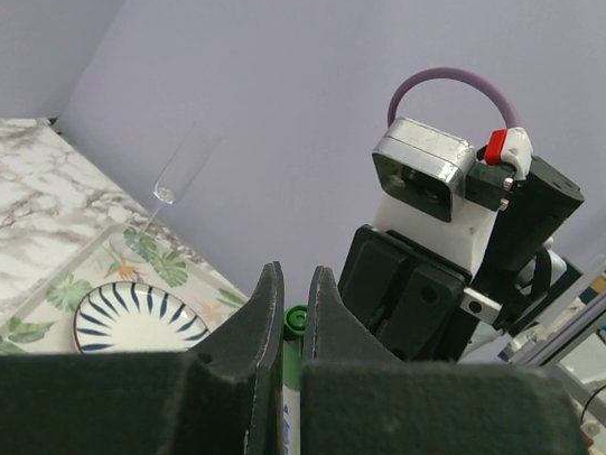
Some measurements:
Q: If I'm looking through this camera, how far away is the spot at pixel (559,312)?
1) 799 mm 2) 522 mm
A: 1
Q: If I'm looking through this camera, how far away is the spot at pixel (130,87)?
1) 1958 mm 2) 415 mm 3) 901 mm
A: 3
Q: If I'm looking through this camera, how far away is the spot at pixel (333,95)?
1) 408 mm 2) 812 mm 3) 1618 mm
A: 2
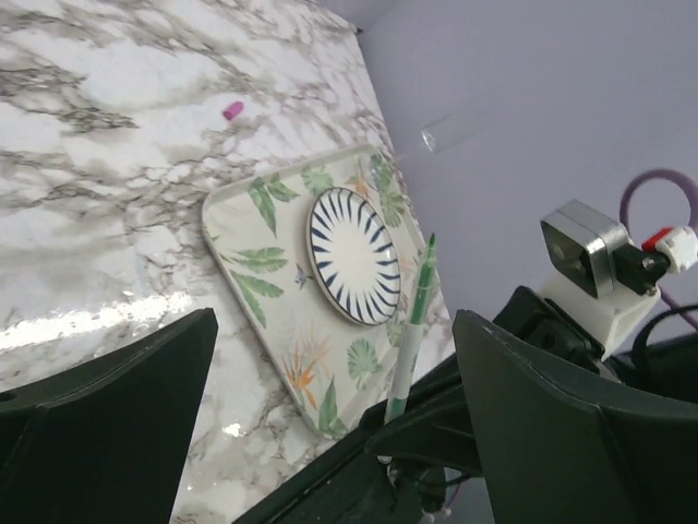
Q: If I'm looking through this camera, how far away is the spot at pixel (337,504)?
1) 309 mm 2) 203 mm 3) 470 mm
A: 3
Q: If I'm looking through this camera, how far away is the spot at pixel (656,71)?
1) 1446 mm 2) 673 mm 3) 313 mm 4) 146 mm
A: 2
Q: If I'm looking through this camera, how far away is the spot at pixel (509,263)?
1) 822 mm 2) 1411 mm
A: 1
